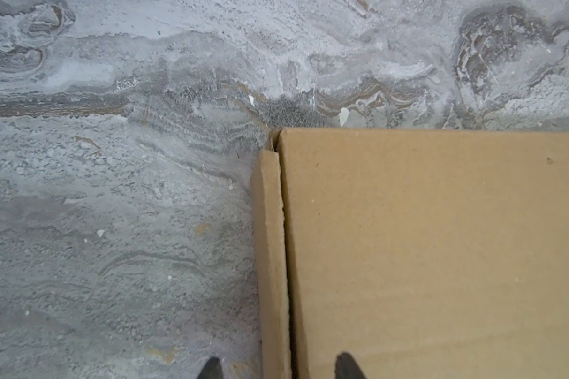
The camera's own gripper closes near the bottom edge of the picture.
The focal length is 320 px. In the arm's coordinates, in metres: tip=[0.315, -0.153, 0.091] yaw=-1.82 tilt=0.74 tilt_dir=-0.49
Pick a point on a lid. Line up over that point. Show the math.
Lid: at (495, 292)
Spot straight below the gripper: (243, 333)
Offset right in the picture ≈ 0.122 m
Offset up in the picture ≈ 0.020 m
Picture right, in the arm's axes = (cos(yaw), sin(yaw)) = (cos(-1.82), sin(-1.82)) = (-0.247, -0.969)
Picture up, in the arm's axes = (-sin(yaw), cos(yaw)) = (0.969, -0.247)
Move = offset right × picture right + offset up × picture up = 0.122 × (-0.247, -0.969) + 0.020 × (0.969, -0.247) = (-0.011, -0.123) m
New position = tip + move = (0.315, -0.153) + (-0.011, -0.123) = (0.304, -0.276) m
Length of the move = √((-0.011)² + (-0.123)²) = 0.123 m
Lined up before the move (within 0.02 m)? 0.123 ≥ 0.02, so no
